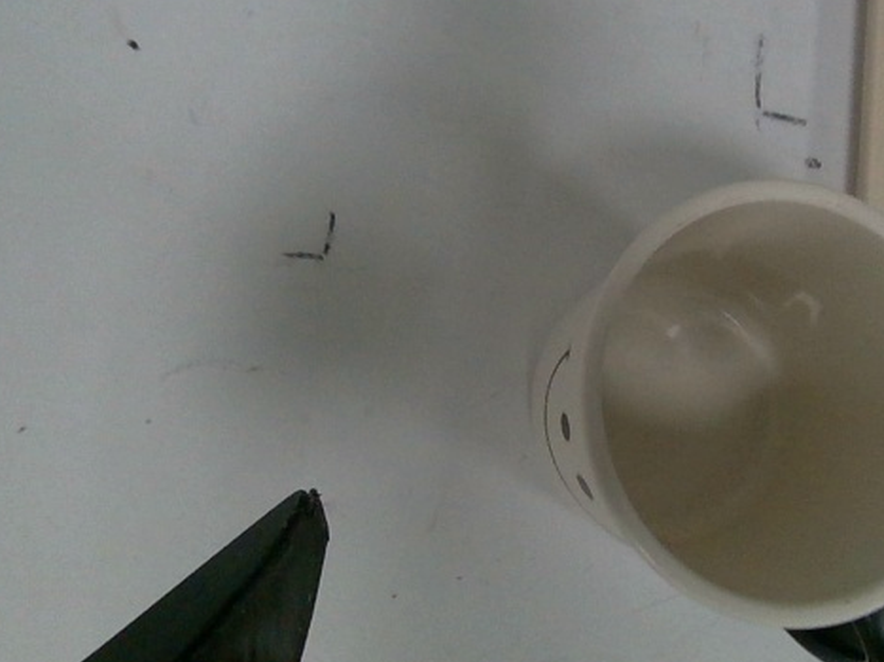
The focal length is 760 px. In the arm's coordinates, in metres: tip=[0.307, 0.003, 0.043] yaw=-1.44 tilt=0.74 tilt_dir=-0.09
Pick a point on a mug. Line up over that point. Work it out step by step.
Mug: pixel (778, 403)
Where the gripper would land: (485, 488)
Error right in the picture ≈ 0.094 m
Error up in the picture ≈ 0.029 m
Picture right, in the arm's axes = (cos(yaw), sin(yaw)) = (cos(-1.44), sin(-1.44)) = (0.130, -0.991)
Picture up, in the arm's axes = (-sin(yaw), cos(yaw)) = (0.991, 0.130)
Move = error right × picture right + error up × picture up = 0.094 × (0.130, -0.991) + 0.029 × (0.991, 0.130) = (0.041, -0.089) m
Goal = tip + move = (0.307, 0.003) + (0.041, -0.089) = (0.348, -0.086) m
Distance to move = √(0.041² + (-0.089)²) = 0.098 m
Lined up already (within 0.02 m)? 0.098 ≥ 0.02, so no
